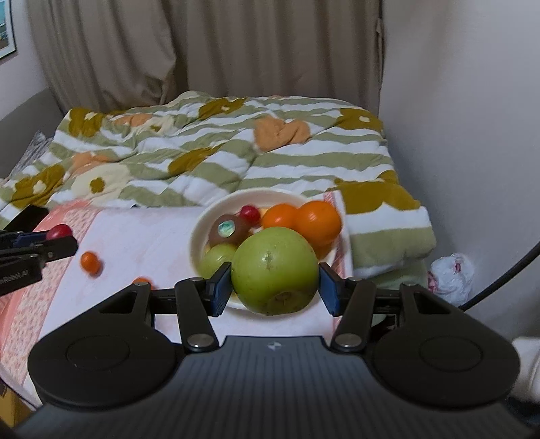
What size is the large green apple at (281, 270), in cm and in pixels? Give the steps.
Actual size ~ 4.3 cm
Opposite edges: (231, 270), (318, 270)
Size in pixels = 318 - 231 = 87 px
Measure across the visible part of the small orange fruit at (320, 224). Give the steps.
Actual size ~ 5.8 cm
Opposite edges: (301, 206), (335, 238)
Size in pixels = sqrt((335 - 301)**2 + (238 - 206)**2) = 47 px
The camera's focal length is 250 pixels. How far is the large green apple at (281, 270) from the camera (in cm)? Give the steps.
Depth = focal length * actual size / size in pixels = 250 * 4.3 / 87 = 12.4 cm
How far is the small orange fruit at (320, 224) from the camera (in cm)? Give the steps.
Depth = focal length * actual size / size in pixels = 250 * 5.8 / 47 = 30.9 cm
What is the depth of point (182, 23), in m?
1.015
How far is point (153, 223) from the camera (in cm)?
40.6
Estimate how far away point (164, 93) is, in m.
1.256
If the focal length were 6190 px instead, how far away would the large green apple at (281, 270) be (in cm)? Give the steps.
Depth = focal length * actual size / size in pixels = 6190 * 4.3 / 87 = 305.9 cm
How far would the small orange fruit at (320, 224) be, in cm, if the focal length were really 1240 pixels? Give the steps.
Depth = focal length * actual size / size in pixels = 1240 * 5.8 / 47 = 153.0 cm
